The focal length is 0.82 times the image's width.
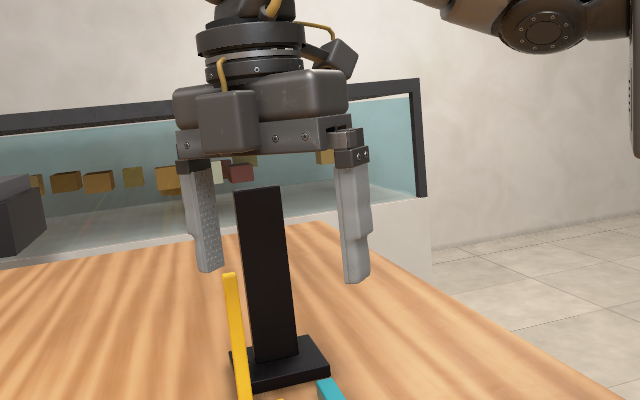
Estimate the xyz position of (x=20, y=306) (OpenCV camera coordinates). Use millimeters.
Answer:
(-526, 187, 934)

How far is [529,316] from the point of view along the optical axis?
9.070 ft

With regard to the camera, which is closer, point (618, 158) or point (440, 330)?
point (440, 330)

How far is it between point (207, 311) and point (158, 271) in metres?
0.300

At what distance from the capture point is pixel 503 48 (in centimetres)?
408.4

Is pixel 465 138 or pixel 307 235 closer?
pixel 307 235

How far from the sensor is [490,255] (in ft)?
12.742

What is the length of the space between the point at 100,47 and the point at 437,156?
245.7 centimetres

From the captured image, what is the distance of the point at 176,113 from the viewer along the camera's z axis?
35.4cm

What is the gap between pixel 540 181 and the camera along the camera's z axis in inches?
170.64

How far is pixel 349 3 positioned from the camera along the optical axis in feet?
12.150

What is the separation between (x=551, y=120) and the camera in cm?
428.8

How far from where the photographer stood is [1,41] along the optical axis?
314.9 centimetres

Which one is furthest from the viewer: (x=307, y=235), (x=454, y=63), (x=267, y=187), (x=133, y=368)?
(x=454, y=63)

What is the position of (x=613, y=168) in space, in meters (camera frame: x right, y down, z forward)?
(2.500, -0.268, 4.523)

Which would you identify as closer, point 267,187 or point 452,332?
point 267,187

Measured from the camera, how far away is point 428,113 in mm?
3978

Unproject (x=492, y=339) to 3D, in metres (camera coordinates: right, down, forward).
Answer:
(0.203, 0.164, 0.624)

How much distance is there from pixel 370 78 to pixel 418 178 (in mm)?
1596

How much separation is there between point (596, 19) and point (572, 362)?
2.083 metres

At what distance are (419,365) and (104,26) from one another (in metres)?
3.319

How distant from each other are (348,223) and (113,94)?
337.8cm

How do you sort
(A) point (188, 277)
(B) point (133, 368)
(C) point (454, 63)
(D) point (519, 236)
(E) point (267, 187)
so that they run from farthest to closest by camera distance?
1. (D) point (519, 236)
2. (C) point (454, 63)
3. (A) point (188, 277)
4. (B) point (133, 368)
5. (E) point (267, 187)
